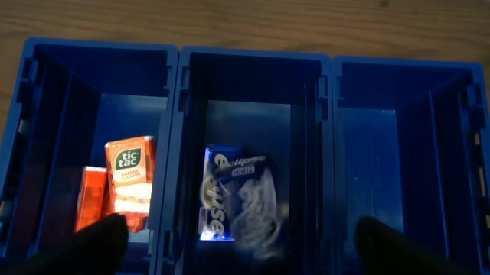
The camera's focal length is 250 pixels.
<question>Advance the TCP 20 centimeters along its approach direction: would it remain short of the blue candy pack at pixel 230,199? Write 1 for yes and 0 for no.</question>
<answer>0</answer>
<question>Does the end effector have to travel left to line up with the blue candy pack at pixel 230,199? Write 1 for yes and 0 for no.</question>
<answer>1</answer>
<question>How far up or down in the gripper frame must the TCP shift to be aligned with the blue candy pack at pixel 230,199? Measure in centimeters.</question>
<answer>down: 6.2 centimeters</answer>
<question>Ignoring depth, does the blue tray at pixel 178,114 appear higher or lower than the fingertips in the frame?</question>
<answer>higher</answer>
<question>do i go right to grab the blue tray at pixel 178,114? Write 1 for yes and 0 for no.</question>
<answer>0</answer>
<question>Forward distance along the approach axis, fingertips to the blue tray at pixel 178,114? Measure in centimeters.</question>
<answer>6.9 centimeters</answer>
